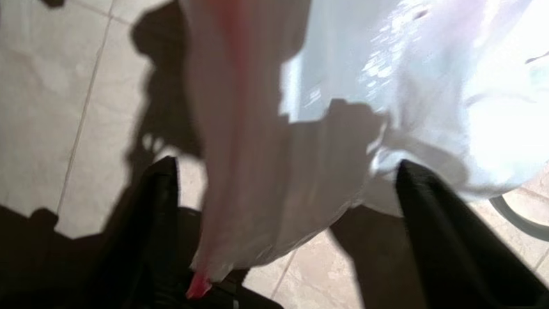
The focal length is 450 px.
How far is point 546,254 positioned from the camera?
1.878 ft

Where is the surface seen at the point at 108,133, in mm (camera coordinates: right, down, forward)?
(-194, -24, 521)

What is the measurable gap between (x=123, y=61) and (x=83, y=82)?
0.053 metres

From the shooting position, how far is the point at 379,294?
580 mm

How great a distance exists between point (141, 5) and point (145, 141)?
0.147 metres

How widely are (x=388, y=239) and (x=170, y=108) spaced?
307 millimetres

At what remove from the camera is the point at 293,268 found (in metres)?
0.570

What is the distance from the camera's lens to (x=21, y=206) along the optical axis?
0.546m

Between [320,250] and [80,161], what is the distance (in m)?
0.314

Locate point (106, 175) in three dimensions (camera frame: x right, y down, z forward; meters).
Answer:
(-0.203, 0.026, 0.535)

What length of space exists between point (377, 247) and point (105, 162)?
13.74 inches

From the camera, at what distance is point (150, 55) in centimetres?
49.5

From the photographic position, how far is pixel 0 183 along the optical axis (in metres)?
0.539

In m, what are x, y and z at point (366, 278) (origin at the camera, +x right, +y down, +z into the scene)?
(0.119, 0.160, 0.573)

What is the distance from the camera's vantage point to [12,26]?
0.481 metres

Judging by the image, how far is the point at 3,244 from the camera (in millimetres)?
559

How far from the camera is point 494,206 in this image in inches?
21.71

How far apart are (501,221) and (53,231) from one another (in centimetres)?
55.8
